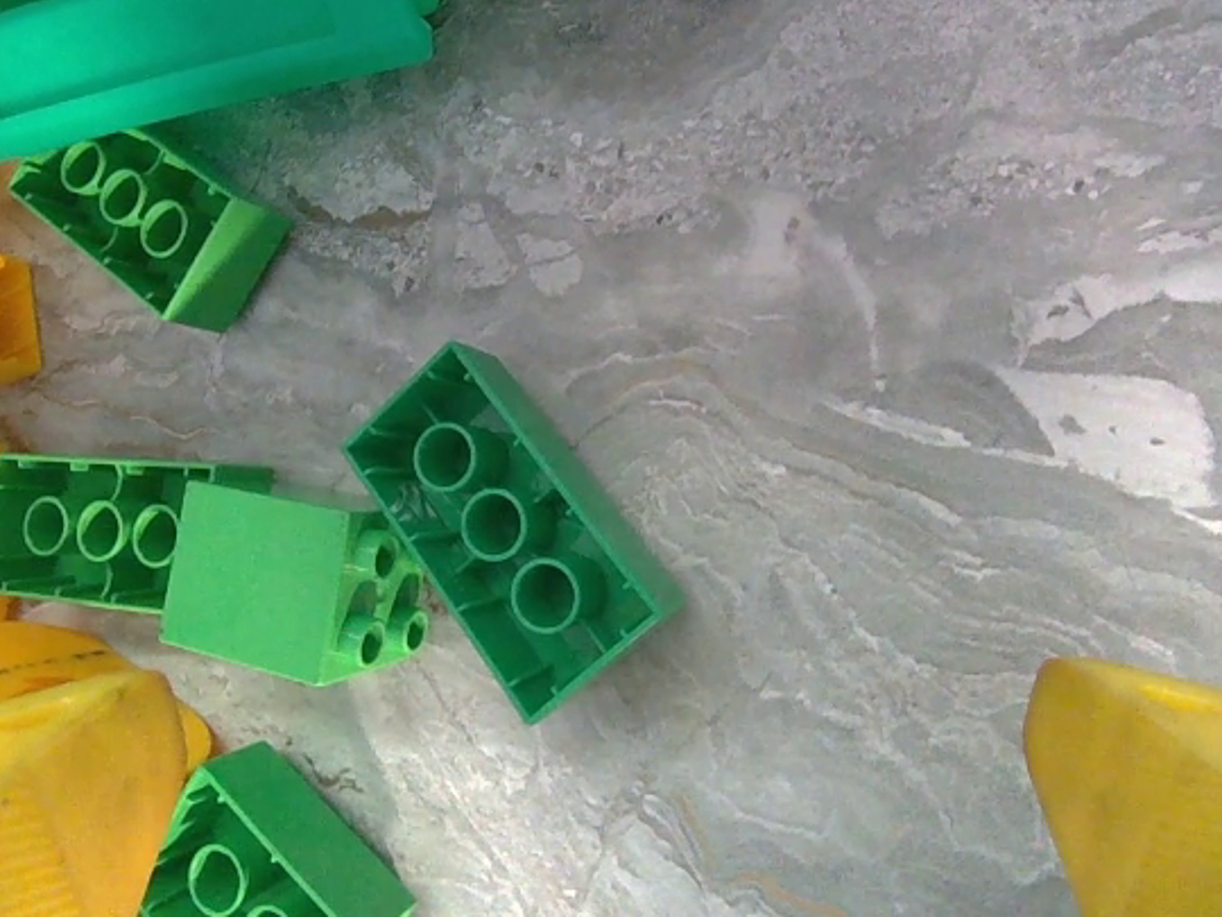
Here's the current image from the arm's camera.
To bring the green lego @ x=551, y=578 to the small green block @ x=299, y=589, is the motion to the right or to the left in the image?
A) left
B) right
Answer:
A)
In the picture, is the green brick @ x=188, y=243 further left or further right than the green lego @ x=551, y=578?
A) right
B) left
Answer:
B)
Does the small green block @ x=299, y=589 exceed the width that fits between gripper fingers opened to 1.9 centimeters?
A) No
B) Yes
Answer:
B)
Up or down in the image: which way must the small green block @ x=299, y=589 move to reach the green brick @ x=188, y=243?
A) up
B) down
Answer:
A)
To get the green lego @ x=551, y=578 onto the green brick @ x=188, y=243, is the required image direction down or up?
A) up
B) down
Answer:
A)
